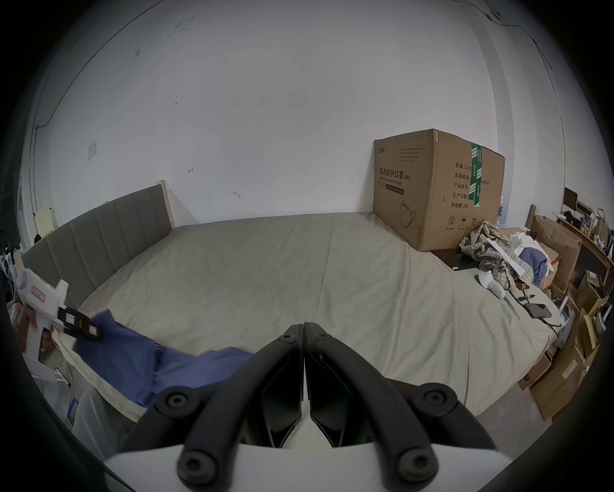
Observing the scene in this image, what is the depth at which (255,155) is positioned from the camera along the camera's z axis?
1.030m

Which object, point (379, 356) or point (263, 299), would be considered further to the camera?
point (263, 299)

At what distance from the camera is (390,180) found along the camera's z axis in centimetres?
88.3

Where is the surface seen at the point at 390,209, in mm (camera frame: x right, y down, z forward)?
(463, -206, 933)

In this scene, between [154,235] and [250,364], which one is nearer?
[250,364]

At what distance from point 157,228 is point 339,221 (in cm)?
121.5

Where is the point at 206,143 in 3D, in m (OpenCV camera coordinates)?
(-0.670, -0.684, 0.969)

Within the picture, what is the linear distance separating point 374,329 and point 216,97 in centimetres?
144.7

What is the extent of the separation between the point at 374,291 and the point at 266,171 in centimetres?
96.6

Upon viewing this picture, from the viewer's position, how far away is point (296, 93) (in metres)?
0.853

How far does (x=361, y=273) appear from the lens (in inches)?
22.08

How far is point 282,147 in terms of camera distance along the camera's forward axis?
101.6cm

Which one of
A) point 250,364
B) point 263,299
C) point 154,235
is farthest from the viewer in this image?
point 154,235

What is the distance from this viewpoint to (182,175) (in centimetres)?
104.6

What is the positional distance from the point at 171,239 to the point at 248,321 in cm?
92.0

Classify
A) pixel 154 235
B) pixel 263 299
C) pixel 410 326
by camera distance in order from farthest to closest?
1. pixel 154 235
2. pixel 263 299
3. pixel 410 326

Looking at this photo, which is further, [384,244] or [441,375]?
[384,244]

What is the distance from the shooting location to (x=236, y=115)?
901mm

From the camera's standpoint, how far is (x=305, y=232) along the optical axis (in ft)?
2.907

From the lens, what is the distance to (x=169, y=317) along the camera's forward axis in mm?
387

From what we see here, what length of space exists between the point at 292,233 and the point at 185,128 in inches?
42.49

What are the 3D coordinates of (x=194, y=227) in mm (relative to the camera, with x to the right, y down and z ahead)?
(-798, -135, 1124)

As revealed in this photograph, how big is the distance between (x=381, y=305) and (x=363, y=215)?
82.2 centimetres
